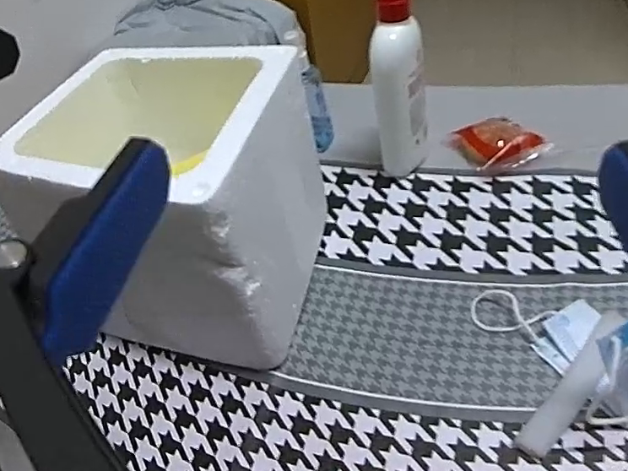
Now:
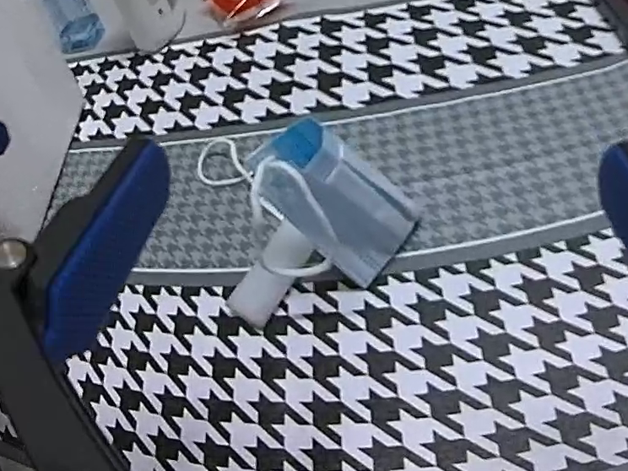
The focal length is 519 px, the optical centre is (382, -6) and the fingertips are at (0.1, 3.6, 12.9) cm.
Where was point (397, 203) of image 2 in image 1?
out of view
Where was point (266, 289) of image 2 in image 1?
[550, 427]
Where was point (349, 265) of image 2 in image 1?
[626, 412]
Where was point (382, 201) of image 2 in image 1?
out of view
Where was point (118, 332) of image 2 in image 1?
[393, 456]
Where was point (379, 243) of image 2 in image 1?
out of view
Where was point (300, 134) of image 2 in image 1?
out of view
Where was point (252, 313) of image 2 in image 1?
[537, 447]
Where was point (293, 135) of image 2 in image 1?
out of view
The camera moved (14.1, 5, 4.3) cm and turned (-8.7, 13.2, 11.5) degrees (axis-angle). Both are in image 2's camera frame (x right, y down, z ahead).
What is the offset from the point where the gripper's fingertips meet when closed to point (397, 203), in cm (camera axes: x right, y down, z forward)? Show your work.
Match in image 1: out of view, so can't triangulate
Estimated depth: about 22.6 cm
Right of the camera: about 0.7 cm
Down from the camera: about 9.7 cm
Offset = (right, down, depth) - fingertips = (0.7, 9.7, 22.6) - (0.1, 3.6, 12.9) = (0.6, 6.1, 9.7) cm
Is that point where the fingertips would close? no
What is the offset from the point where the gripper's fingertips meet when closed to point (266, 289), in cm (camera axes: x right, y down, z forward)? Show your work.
Match in image 1: (550, 427)
Lens distortion: too large to triangulate
Estimated depth: about 21.2 cm
Right of the camera: about -5.5 cm
Down from the camera: about 13.9 cm
Offset = (right, down, depth) - fingertips = (-5.5, 13.9, 21.2) - (0.1, 3.6, 12.9) = (-5.6, 10.3, 8.3) cm
Is that point where the fingertips would close? no
